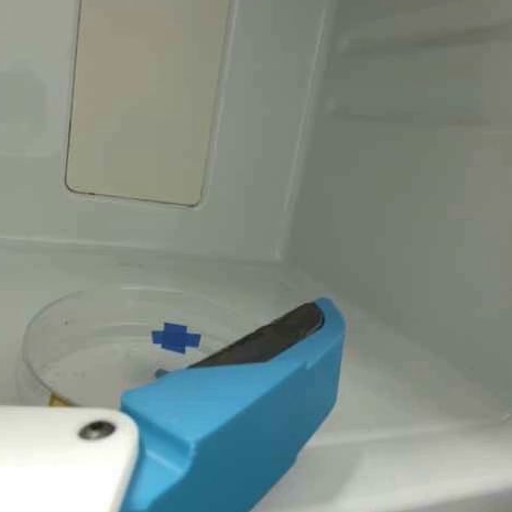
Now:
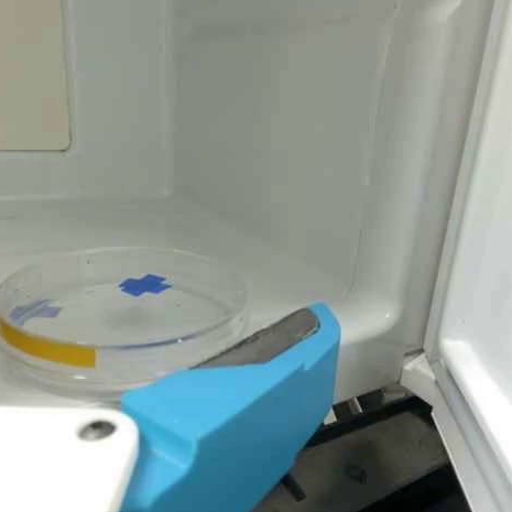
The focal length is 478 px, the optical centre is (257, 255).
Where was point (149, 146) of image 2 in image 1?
[270, 211]
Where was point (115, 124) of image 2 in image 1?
[242, 187]
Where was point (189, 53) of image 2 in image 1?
[330, 128]
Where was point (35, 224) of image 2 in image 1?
[160, 275]
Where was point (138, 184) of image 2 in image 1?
[252, 246]
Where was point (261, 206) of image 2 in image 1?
[395, 293]
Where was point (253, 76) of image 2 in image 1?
[406, 161]
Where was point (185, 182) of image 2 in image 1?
[301, 250]
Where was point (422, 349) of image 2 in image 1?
out of view
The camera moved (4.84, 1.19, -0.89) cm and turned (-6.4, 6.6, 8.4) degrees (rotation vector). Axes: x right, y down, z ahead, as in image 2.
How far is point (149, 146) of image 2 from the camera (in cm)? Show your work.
In image 1: (270, 211)
Lens distortion: small
With the camera's turn undone = (270, 211) rotated by (6.4, -6.6, -8.4) degrees = (204, 159)
Disparity in x = 204 - 149 = 55 px
Pixels from centre = 204 - 257 = -53 px
Depth = (focal length · move right - pixels from centre · move ahead) / disparity = (478 · 4.84 - (-53) · (-0.89)) / 55 = (2313.52 - 47.17) / 55 = 2266.35 / 55 = 41.2 cm
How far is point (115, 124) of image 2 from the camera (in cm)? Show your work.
In image 1: (242, 187)
Lens distortion: small
With the camera's turn undone = (242, 187) rotated by (6.4, -6.6, -8.4) degrees = (171, 138)
Disparity in x = 171 - 115 = 56 px
Pixels from centre = 171 - 257 = -86 px
Depth = (focal length · move right - pixels from centre · move ahead) / disparity = (478 · 4.84 - (-86) · (-0.89)) / 56 = (2313.52 - 76.54) / 56 = 2236.98 / 56 = 39.9 cm
